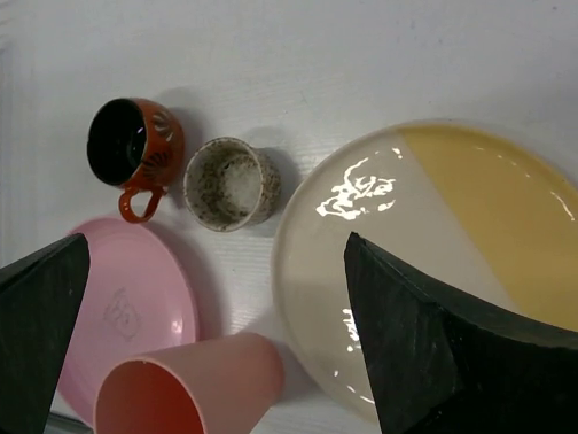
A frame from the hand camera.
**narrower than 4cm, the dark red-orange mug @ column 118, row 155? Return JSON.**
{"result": false}

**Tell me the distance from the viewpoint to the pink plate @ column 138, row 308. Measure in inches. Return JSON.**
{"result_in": 16.7}

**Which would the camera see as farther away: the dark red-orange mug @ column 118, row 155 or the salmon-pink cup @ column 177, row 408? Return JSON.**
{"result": "dark red-orange mug"}

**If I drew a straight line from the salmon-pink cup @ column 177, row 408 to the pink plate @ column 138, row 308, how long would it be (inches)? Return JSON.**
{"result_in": 5.0}

